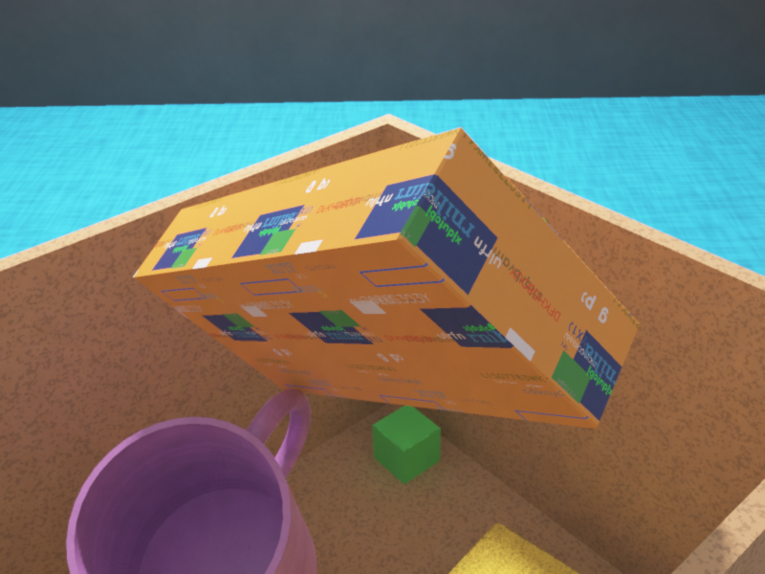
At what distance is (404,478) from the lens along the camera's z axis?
531 millimetres

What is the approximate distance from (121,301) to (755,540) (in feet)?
0.983

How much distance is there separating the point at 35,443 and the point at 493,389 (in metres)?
0.261

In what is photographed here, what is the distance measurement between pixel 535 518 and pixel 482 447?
0.184 ft

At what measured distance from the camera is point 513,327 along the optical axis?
0.734 feet

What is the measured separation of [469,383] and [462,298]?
5.7cm

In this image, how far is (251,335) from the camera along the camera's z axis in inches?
13.38

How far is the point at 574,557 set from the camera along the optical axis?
1.592ft

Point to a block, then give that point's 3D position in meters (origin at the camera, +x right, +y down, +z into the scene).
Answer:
[406,443], at (0.016, 0.099, 0.521)

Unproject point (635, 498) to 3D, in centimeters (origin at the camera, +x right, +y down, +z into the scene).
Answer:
(13.6, 11.4, 44.1)

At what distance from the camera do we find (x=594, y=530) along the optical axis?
48.0 centimetres

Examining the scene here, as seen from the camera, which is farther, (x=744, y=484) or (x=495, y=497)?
(x=495, y=497)

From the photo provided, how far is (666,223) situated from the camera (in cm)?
80.2

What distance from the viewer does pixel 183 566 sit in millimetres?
388

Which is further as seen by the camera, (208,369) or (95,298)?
(208,369)

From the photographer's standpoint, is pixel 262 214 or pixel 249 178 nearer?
pixel 262 214

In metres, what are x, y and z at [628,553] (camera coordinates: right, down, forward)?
(0.140, 0.151, 0.464)

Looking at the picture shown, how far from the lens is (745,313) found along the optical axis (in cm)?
34.3
